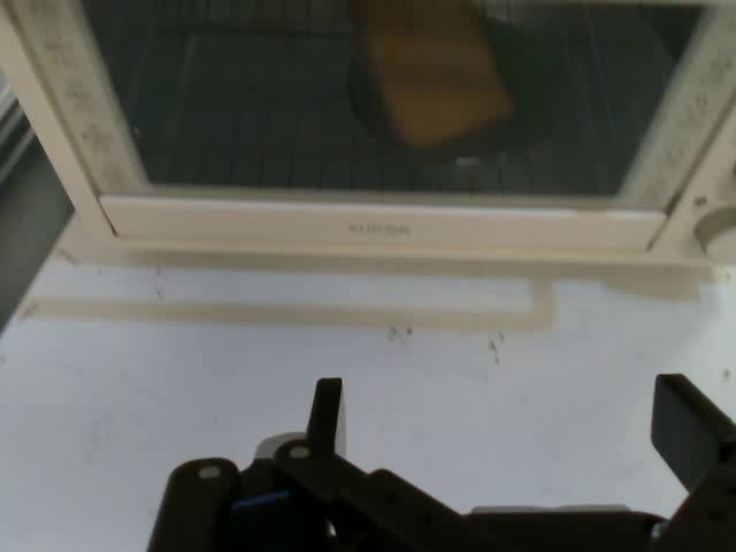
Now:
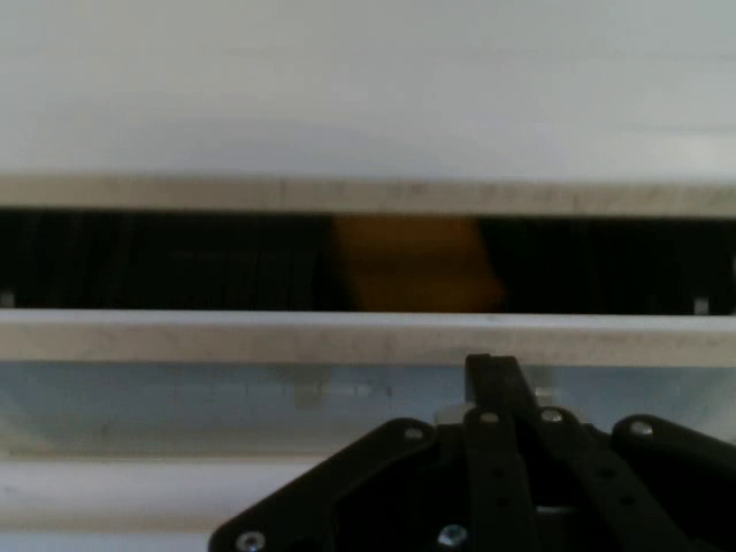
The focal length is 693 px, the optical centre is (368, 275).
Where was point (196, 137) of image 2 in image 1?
out of view
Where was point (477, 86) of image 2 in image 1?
out of view
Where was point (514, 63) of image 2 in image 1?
out of view
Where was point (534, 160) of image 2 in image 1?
out of view
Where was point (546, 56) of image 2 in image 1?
out of view
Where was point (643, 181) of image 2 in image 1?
out of view
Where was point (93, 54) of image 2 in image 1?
out of view
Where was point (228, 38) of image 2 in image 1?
out of view
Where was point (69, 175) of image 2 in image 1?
out of view
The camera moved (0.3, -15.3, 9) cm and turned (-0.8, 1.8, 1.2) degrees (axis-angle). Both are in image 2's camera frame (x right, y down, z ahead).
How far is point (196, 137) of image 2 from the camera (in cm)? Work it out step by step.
In image 1: out of view, so can't triangulate
Depth ≈ 21.2 cm
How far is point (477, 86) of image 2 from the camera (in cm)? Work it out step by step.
In image 1: out of view, so can't triangulate
Depth ≈ 22.7 cm
